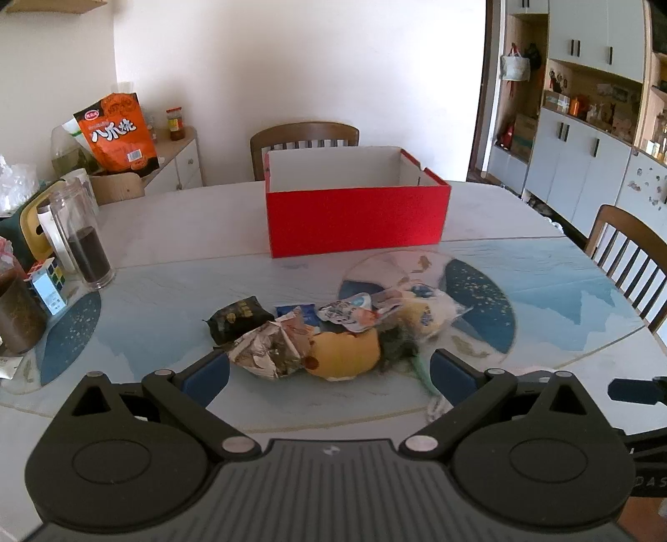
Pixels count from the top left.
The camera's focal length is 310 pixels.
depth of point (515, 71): 2114 mm
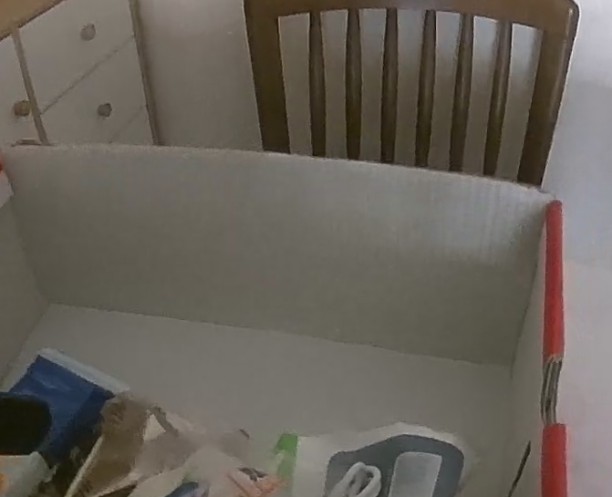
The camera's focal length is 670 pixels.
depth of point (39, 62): 864 mm
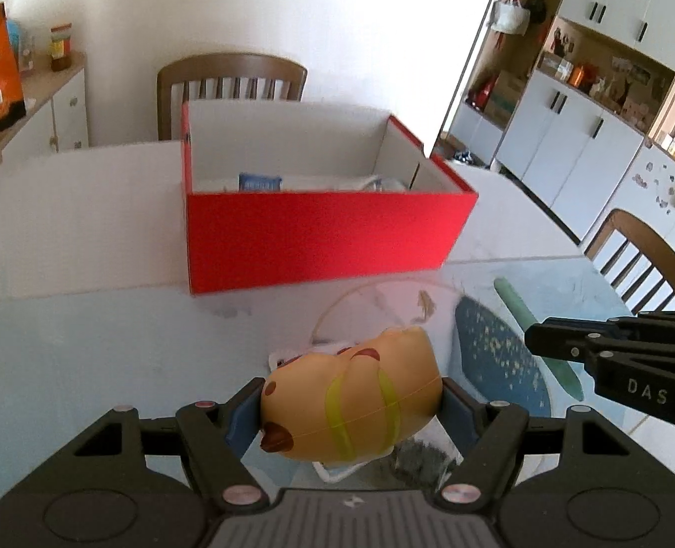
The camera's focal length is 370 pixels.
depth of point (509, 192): 673 mm
